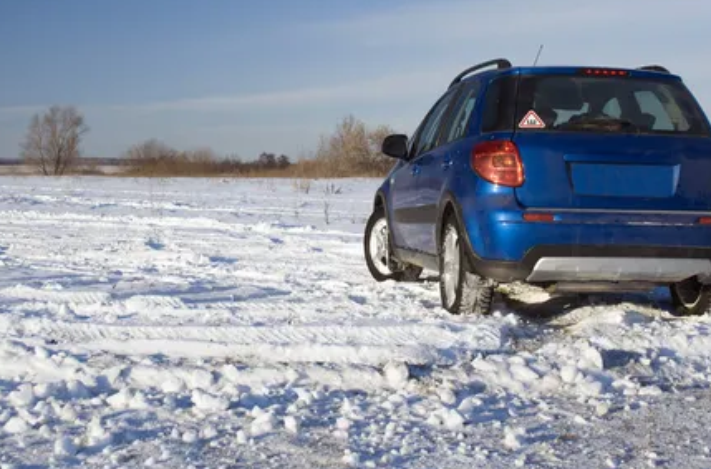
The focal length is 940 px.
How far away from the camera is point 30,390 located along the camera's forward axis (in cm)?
397

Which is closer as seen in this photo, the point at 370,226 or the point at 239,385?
the point at 239,385

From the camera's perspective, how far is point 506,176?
5.37m

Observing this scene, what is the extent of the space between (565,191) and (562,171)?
12 cm

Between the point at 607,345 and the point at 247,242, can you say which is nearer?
the point at 607,345

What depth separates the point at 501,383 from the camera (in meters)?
4.26

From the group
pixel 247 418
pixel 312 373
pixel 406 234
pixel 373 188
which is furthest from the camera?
pixel 373 188

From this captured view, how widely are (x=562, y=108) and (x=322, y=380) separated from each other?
2.41 meters

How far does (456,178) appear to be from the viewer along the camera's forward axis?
590 cm

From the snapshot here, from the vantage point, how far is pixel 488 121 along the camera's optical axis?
5.75 metres

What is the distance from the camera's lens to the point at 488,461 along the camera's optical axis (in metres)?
3.18

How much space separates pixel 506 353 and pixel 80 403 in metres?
2.13

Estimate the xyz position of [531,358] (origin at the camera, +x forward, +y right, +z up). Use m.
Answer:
(4.59, 0.87, -0.61)

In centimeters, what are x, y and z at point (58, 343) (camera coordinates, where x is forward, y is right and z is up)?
(505, -156, -58)

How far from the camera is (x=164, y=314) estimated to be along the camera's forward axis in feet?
19.4

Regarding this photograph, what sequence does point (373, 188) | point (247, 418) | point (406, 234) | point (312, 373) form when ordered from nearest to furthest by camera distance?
point (247, 418) → point (312, 373) → point (406, 234) → point (373, 188)

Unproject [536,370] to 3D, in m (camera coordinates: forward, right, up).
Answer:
(4.39, 0.85, -0.64)

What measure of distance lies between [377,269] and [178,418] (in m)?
4.68

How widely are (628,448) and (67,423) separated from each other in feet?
6.86

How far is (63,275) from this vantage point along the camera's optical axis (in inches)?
303

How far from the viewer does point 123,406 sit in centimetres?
386

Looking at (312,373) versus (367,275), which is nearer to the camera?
(312,373)

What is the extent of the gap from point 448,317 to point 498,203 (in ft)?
2.88
